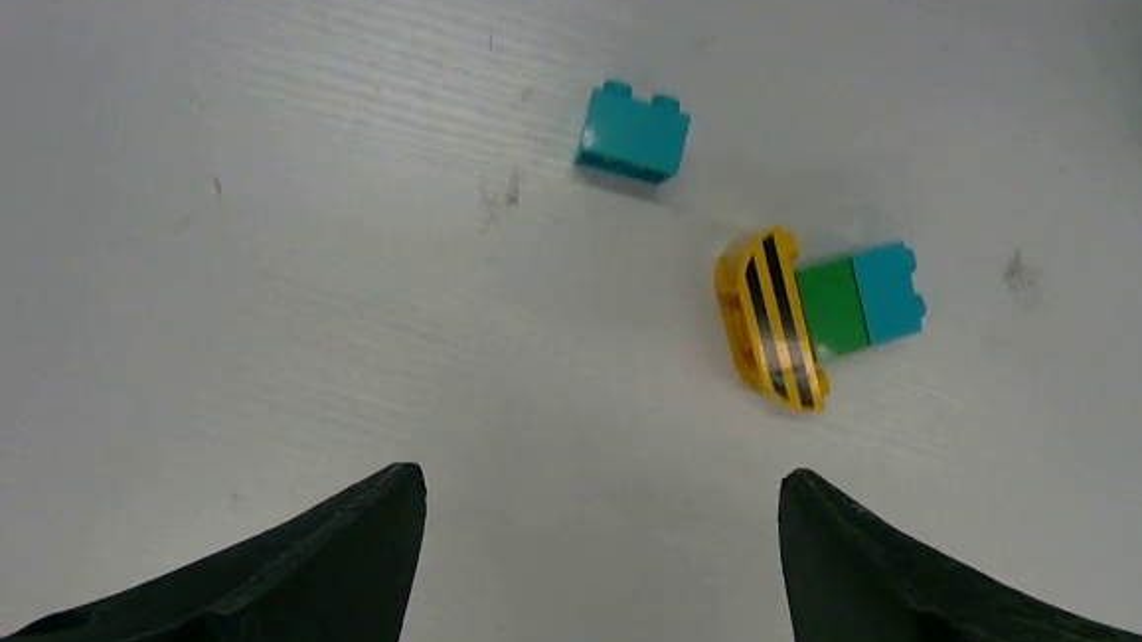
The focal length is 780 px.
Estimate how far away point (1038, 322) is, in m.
0.297
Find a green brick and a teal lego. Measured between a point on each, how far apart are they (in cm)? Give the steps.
Green brick: pixel (826, 285), depth ≈ 25.2 cm
Teal lego: pixel (635, 137), depth ≈ 23.6 cm
Offset in the image plane ≈ 7.6 cm
Depth offset = 25.2 − 23.6 = 1.6 cm
Total distance = √(offset in the image plane² + depth offset²) = √(7.6² + 1.6²) = 7.8 cm
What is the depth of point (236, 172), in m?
0.251
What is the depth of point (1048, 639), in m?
0.069
